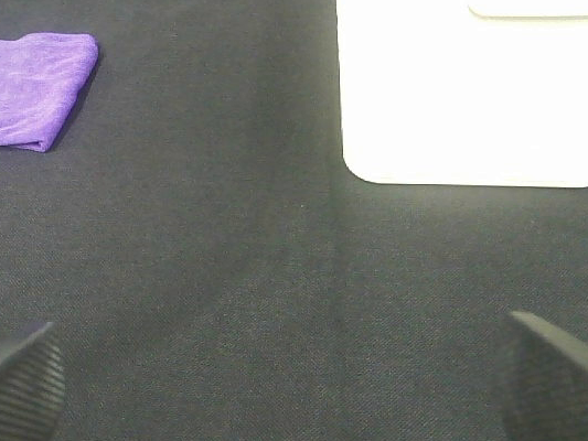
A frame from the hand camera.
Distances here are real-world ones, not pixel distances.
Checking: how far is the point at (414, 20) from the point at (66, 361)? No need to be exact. Measured point to point, the point at (414, 20) and the point at (66, 361) are 324 millimeters apart.
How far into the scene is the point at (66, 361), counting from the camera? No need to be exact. Seen from the camera, the point at (66, 361) lies at a depth of 384 millimeters.
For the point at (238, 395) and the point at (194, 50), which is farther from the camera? Of the point at (238, 395) and the point at (194, 50), the more distant from the viewpoint is the point at (194, 50).
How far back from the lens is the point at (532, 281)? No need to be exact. The depth at the point at (532, 281) is 426 millimeters.
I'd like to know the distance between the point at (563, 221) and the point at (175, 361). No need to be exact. The actual distance between the point at (563, 221) and the point at (175, 361) is close to 327 millimeters.
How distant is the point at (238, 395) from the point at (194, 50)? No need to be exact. The real-world distance between the point at (194, 50) and the point at (238, 395) is approximately 408 millimeters.
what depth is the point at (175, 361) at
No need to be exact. From the viewpoint of this photo, the point at (175, 361) is 385 millimeters away.
